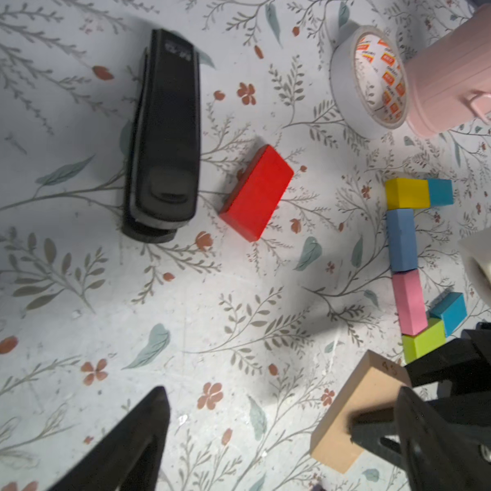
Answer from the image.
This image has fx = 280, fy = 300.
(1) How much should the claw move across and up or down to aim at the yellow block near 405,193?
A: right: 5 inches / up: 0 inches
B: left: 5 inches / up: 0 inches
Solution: A
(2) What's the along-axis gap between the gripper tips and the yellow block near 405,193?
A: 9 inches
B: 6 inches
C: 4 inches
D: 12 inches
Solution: A
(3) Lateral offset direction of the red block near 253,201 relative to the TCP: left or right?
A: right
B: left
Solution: B
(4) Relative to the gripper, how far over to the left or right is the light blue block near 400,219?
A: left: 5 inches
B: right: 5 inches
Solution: B
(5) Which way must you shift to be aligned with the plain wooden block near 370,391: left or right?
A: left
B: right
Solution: B
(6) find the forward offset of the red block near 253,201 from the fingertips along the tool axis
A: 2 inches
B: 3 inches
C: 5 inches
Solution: C
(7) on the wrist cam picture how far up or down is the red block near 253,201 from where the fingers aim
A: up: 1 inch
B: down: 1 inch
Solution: A
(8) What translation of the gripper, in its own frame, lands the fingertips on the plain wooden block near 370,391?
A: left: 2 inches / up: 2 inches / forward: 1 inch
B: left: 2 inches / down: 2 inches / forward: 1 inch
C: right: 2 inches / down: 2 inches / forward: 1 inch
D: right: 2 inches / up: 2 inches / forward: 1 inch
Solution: C
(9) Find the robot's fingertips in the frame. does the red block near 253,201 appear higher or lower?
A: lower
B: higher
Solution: B
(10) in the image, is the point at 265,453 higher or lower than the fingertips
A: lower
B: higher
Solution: A
